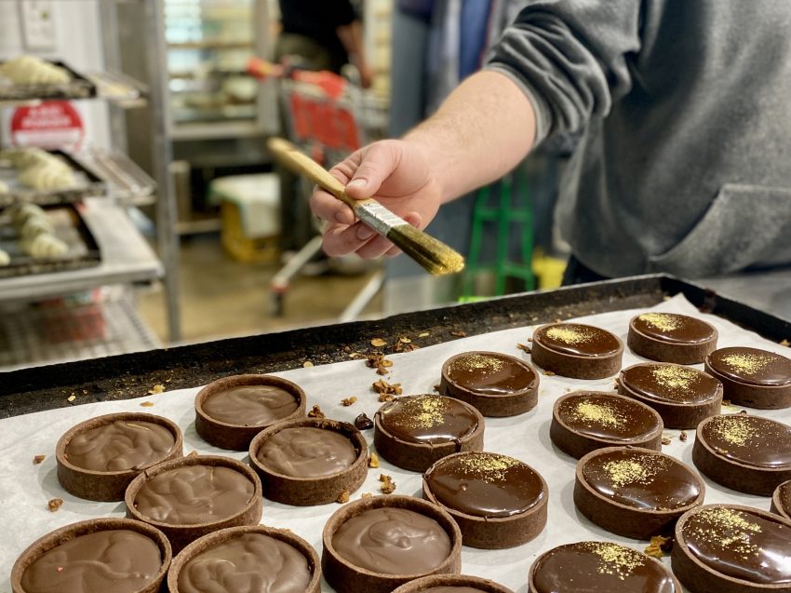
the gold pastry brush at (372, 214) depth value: 88 cm.
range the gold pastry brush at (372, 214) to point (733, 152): 40 cm.
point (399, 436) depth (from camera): 85 cm.
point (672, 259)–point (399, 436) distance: 41 cm.
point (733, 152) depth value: 111 cm.
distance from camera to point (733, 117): 109 cm.
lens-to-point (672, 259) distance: 115 cm.
